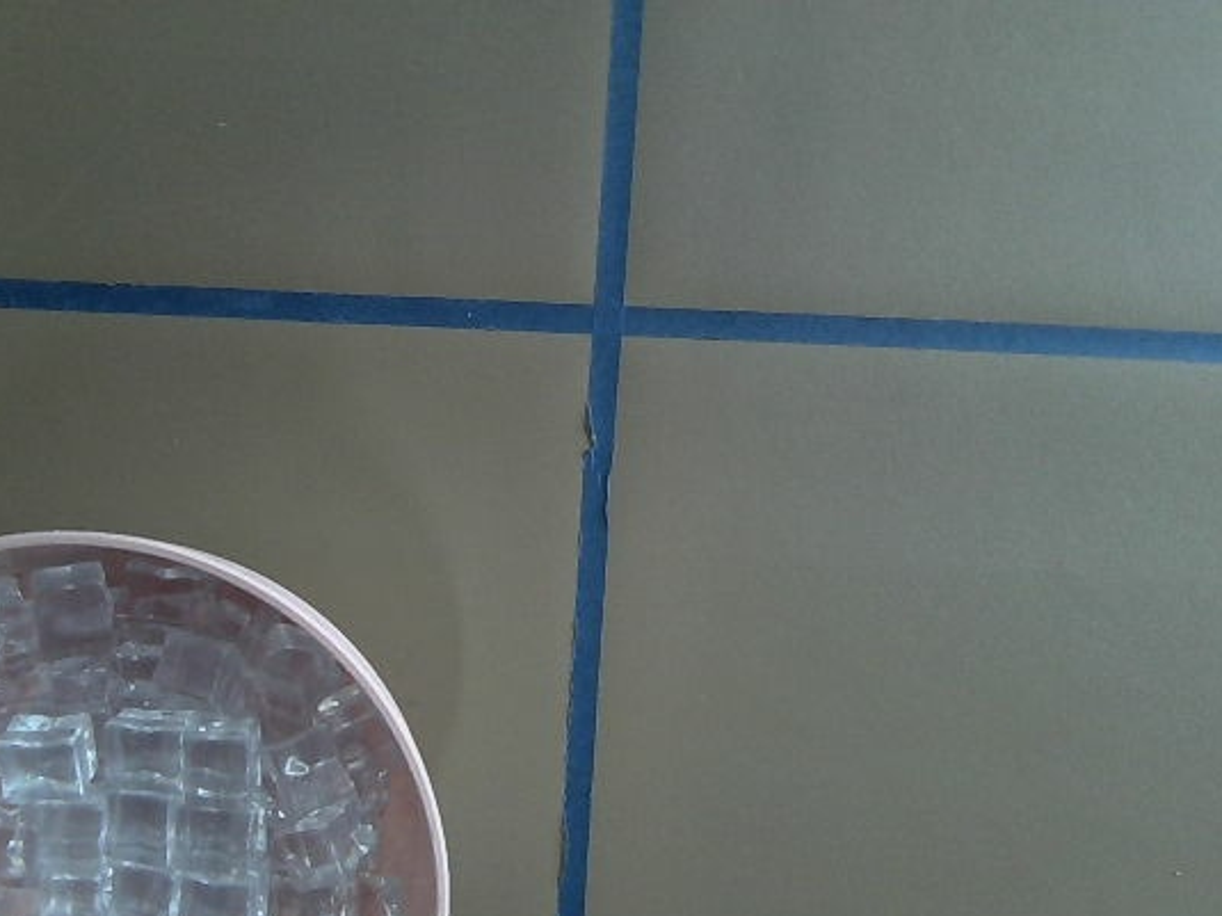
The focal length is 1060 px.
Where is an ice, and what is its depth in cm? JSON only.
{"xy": [46, 752], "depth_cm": 33.5}
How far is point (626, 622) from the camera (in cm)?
38.1
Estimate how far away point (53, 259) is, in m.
0.365
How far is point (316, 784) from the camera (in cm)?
33.2
